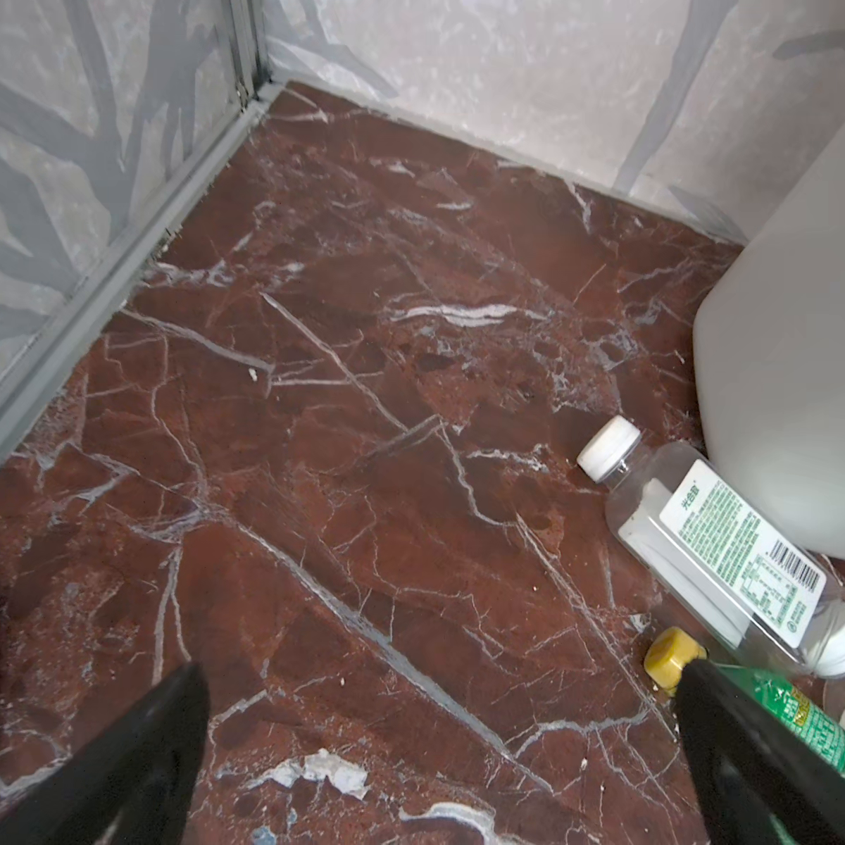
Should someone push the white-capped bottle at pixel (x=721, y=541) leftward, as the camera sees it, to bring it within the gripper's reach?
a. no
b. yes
b. yes
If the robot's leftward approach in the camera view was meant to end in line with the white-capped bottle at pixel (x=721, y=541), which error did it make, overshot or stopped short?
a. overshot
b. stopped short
a. overshot
